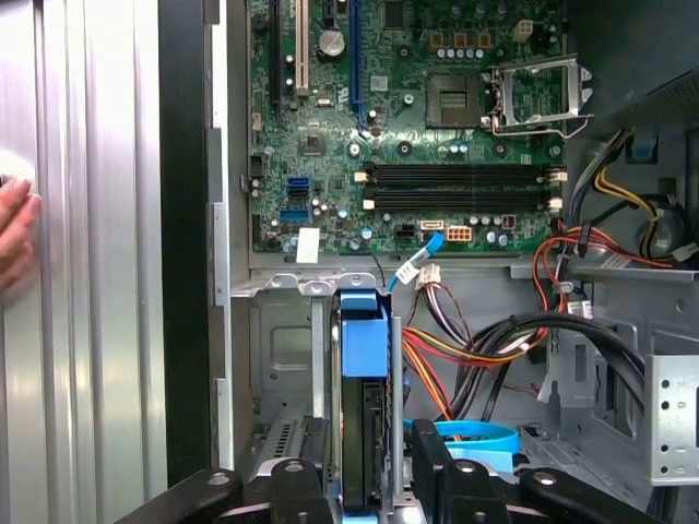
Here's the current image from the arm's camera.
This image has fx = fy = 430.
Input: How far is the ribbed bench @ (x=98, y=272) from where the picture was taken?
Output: approximately 35.2 centimeters
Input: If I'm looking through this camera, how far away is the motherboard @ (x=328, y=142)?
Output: approximately 33.4 centimeters
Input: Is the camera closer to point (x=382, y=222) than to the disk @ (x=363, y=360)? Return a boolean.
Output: false
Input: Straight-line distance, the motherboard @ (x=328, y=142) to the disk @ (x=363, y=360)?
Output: approximately 19.6 centimeters
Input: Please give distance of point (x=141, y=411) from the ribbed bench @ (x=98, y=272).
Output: approximately 12.0 centimeters
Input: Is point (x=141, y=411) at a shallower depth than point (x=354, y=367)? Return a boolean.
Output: false
